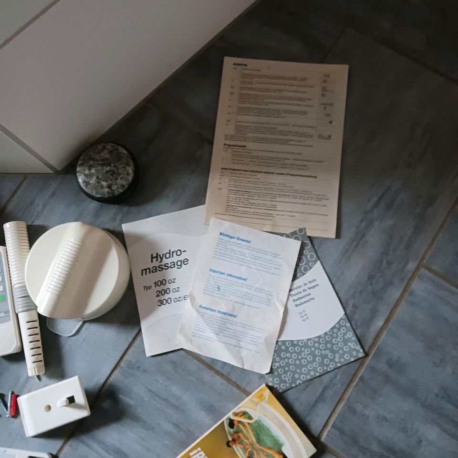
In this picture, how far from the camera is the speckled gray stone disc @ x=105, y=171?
I'd estimate 110.4 cm.

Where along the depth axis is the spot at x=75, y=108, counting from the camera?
Roughly 106.0 cm from the viewpoint.

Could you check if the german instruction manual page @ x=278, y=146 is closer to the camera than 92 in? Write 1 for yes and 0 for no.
1

